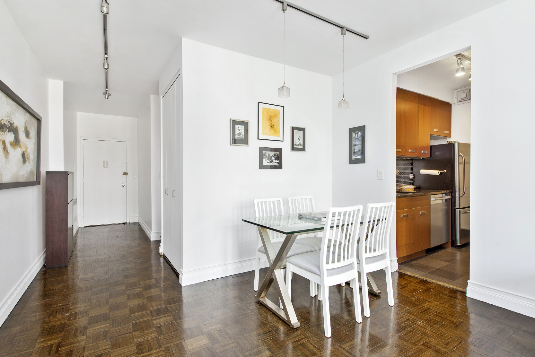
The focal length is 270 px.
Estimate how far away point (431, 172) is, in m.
4.39
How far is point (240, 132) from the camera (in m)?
3.24
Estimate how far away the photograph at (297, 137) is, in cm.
372.0
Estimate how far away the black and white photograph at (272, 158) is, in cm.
348.8
